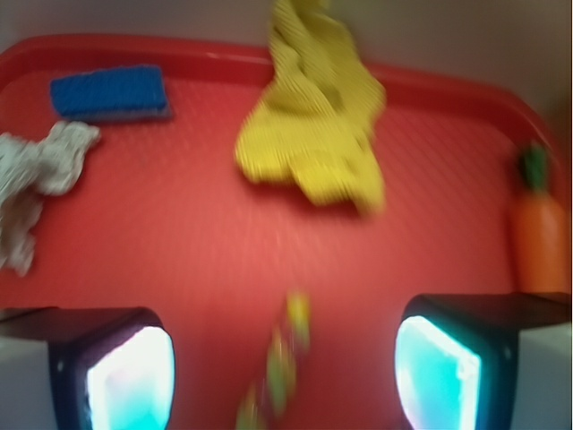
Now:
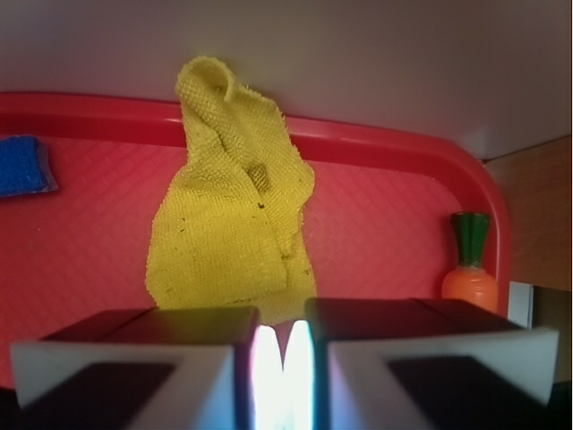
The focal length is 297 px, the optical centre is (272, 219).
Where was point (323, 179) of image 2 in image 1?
[393, 117]
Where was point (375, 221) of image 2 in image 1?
[443, 156]
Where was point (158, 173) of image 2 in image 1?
[254, 107]
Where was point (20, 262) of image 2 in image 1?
[130, 175]
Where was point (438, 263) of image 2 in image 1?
[503, 197]
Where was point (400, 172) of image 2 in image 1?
[462, 117]
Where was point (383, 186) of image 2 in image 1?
[448, 128]
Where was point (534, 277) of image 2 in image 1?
out of view
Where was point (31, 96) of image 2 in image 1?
[157, 41]
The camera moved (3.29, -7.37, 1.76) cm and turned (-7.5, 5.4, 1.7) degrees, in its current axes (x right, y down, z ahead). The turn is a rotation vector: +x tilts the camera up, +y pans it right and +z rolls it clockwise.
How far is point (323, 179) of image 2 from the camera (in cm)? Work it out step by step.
Same point in image 1: (393, 117)
Lens distortion: small
Without the rotation = (393, 117) rotated by (7.5, -5.4, -1.7) degrees = (363, 72)
Parallax in y = 72 - 179 = -107 px
Pixels from centre = 72 - 219 = -147 px
Depth = (focal length * move down - pixels from centre * move ahead) / parallax = (297 * (-7.37) - (-147) * 1.76) / (-107) = (-2188.89 - (-258.72)) / (-107) = -1930.17 / (-107) = 18.0 cm
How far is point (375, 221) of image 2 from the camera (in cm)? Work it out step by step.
Same point in image 1: (443, 156)
Lens distortion: small
Without the rotation = (443, 156) rotated by (7.5, -5.4, -1.7) degrees = (411, 113)
Parallax in y = 113 - 221 = -108 px
Pixels from centre = 113 - 219 = -106 px
Depth = (focal length * move down - pixels from centre * move ahead) / parallax = (297 * (-7.37) - (-106) * 1.76) / (-108) = (-2188.89 - (-186.56)) / (-108) = -2002.33 / (-108) = 18.5 cm
